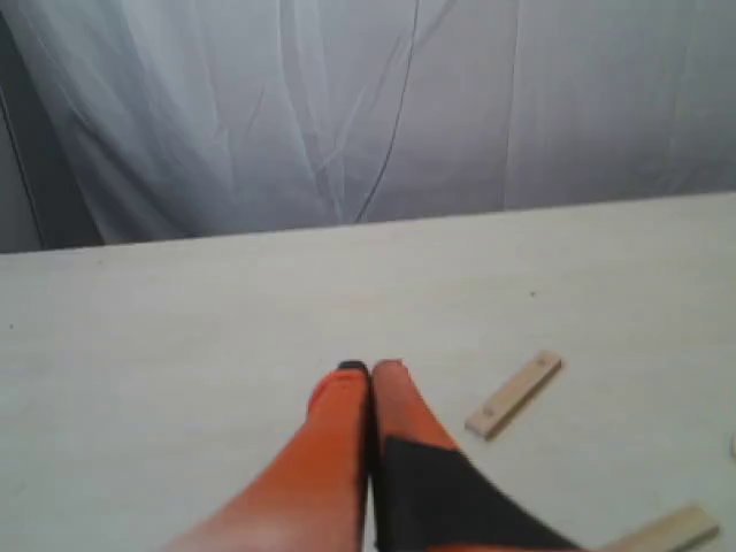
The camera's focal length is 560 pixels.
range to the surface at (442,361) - 46 centimeters
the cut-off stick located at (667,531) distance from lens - 32 centimeters
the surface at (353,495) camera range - 7 centimeters
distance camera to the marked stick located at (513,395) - 42 centimeters
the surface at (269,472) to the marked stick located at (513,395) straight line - 37 centimeters
